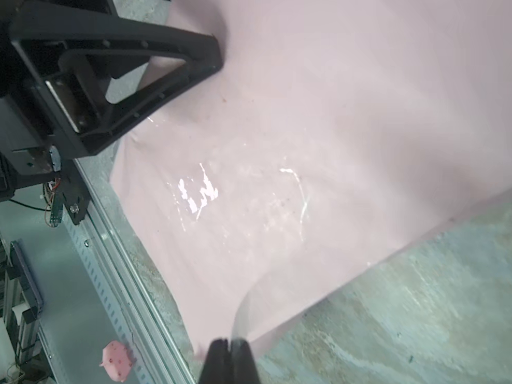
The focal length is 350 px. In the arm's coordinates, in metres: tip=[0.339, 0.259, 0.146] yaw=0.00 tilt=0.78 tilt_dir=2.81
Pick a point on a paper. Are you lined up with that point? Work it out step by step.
Paper: pixel (402, 38)
Where the gripper would land if it went straight down: (323, 274)
Gap right in the picture ≈ 0.024 m
Gap up in the picture ≈ 0.079 m
Picture right, in the arm's axes = (cos(yaw), sin(yaw)) = (cos(0.00), sin(0.00)) = (1.000, 0.000)
Picture up, in the arm's axes = (-sin(yaw), cos(yaw)) = (0.000, 1.000)
Move = gap right × picture right + gap up × picture up = 0.024 × (1.000, 0.000) + 0.079 × (0.000, 1.000) = (0.024, 0.079) m
New position = tip + move = (0.339, 0.259) + (0.024, 0.079) = (0.363, 0.338) m
Distance to move = √(0.024² + 0.079²) = 0.083 m
Lined up (within 0.02 m)? 0.083 ≥ 0.02, so no
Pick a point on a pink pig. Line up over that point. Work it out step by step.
Pink pig: pixel (116, 361)
Where the gripper would land if it went straight down: (323, 274)
Gap right in the picture ≈ -0.308 m
Gap up in the picture ≈ -0.267 m
Picture right, in the arm's axes = (cos(yaw), sin(yaw)) = (cos(0.00), sin(0.00)) = (1.000, 0.000)
Picture up, in the arm's axes = (-sin(yaw), cos(yaw)) = (0.000, 1.000)
Move = gap right × picture right + gap up × picture up = -0.308 × (1.000, 0.000) + (-0.267) × (0.000, 1.000) = (-0.308, -0.267) m
New position = tip + move = (0.339, 0.259) + (-0.308, -0.267) = (0.031, -0.008) m
Distance to move = √((-0.308)² + (-0.267)²) = 0.408 m
Lined up to begin with (within 0.02 m)? 0.408 ≥ 0.02, so no
